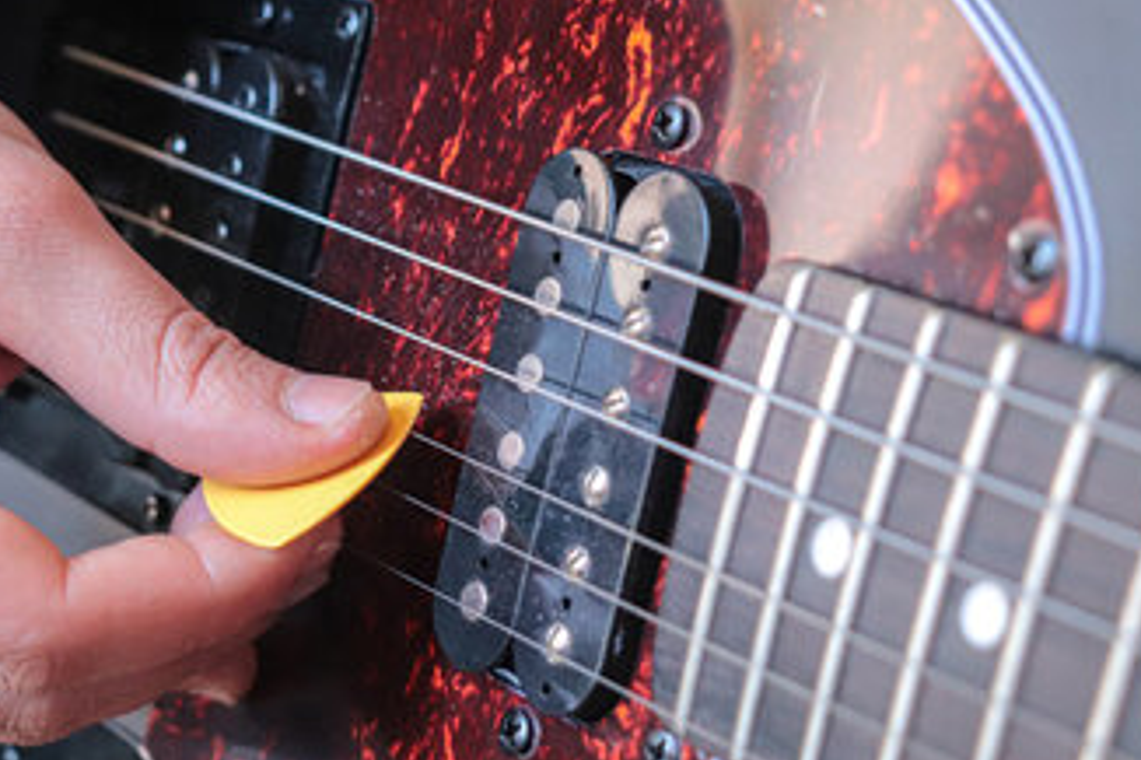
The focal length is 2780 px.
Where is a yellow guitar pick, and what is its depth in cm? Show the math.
Pixel: (309, 495)
Opposite edges: (229, 530), (418, 415)
Apparent size = √((418 - 229)² + (530 - 415)²) = 221 px
Physical size ≈ 2.7 cm
Depth = focal length × physical size / apparent size = 2780 × 2.7 / 221 = 34.0 cm
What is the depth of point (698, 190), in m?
0.31
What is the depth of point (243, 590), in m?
0.35
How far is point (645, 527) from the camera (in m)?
0.31
